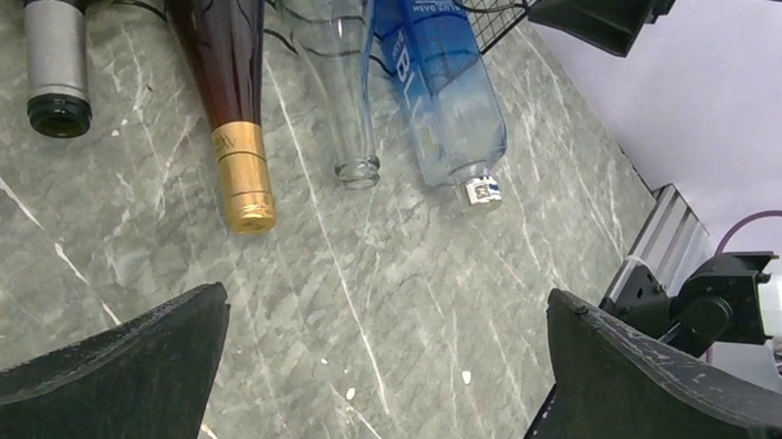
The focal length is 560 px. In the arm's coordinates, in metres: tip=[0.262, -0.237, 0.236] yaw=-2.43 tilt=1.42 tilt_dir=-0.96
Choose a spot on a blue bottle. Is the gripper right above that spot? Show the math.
Blue bottle: at (423, 25)
Spot straight below the gripper: (176, 421)
Gap right in the image ≈ 0.112 m
Gap up in the image ≈ 0.312 m
Image right, in the arm's axes = (cos(yaw), sin(yaw)) = (cos(-2.43), sin(-2.43)) = (-0.757, -0.653)
Image up, in the arm's axes = (-sin(yaw), cos(yaw)) = (0.653, -0.757)
Move = gap right × image right + gap up × image up = 0.112 × (-0.757, -0.653) + 0.312 × (0.653, -0.757) = (0.119, -0.309) m
Target = tip + move = (0.262, -0.237) + (0.119, -0.309) = (0.381, -0.546) m
Distance to move = √(0.119² + (-0.309)²) = 0.331 m
Lined up (within 0.02 m)? 0.331 ≥ 0.02, so no
